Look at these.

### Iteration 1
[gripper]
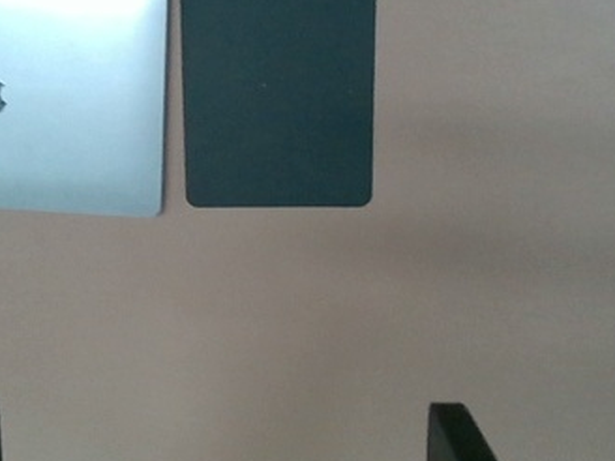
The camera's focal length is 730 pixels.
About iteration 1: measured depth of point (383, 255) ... 66.5 cm
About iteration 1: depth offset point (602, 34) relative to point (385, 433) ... -10.0 cm

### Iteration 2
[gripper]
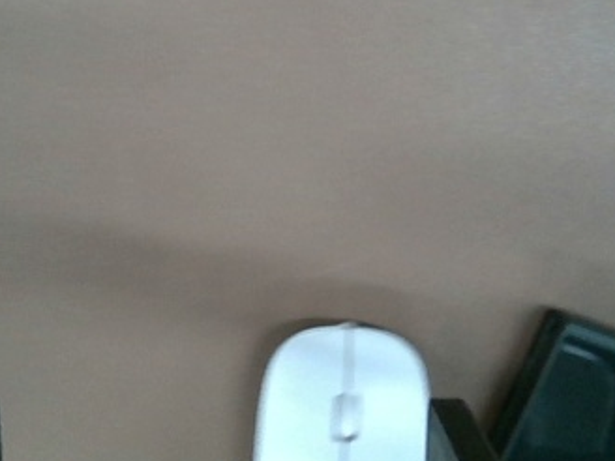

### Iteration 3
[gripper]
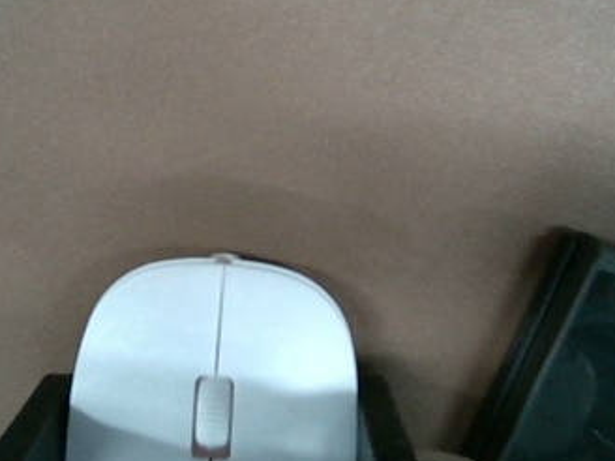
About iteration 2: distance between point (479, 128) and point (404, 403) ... 9.4 cm

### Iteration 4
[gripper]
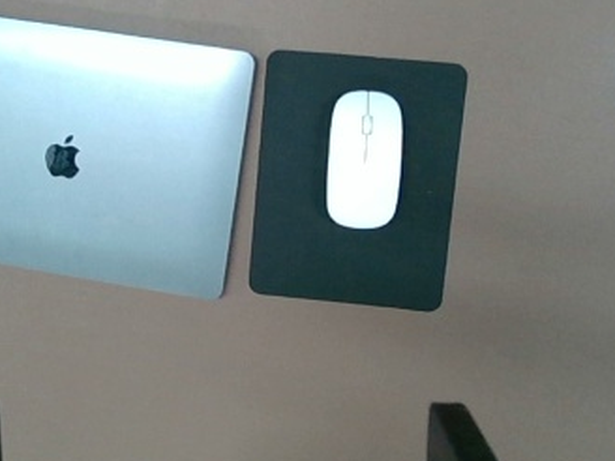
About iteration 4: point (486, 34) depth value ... 58.6 cm
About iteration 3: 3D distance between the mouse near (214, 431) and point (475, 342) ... 5.7 cm
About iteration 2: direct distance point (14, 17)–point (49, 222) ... 7.0 cm
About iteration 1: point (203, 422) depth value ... 70.5 cm
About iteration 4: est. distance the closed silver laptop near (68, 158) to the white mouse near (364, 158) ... 24.9 cm
